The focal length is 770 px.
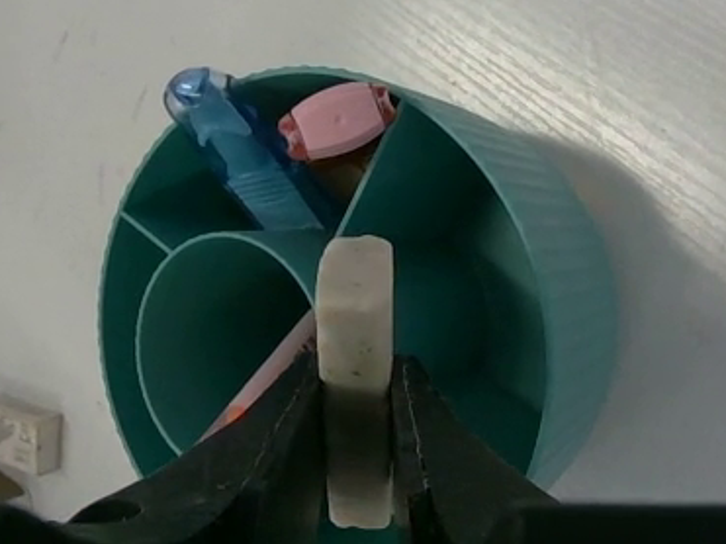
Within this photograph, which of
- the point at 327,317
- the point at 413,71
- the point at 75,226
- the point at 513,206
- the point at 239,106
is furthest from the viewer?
the point at 75,226

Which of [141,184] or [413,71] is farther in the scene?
[413,71]

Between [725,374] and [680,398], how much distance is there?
16 millimetres

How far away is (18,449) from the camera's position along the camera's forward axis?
0.402 metres

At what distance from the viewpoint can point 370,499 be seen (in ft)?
0.450

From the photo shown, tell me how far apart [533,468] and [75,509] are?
310 millimetres

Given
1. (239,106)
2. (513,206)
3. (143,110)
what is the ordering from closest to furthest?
(513,206)
(239,106)
(143,110)

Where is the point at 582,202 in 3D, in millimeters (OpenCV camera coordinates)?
(73, -23, 254)

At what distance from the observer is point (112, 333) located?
248 mm

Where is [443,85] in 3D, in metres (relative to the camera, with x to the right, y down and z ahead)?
(0.029, -0.068, 0.279)

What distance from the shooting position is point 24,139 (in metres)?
0.409

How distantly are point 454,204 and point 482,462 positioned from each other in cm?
15.1

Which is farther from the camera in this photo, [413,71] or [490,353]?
[413,71]

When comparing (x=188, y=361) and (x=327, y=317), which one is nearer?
(x=327, y=317)

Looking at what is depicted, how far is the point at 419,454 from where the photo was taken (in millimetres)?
93

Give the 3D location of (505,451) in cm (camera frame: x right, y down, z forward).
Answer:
(4.1, 5.1, 21.6)

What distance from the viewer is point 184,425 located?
20.6 cm

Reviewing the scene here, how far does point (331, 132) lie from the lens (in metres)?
0.168

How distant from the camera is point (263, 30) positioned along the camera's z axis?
32.1 cm

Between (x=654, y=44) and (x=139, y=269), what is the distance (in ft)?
0.588

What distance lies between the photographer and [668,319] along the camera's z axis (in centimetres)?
24.2

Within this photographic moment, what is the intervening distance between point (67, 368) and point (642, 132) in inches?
11.99

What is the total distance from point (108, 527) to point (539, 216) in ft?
0.454
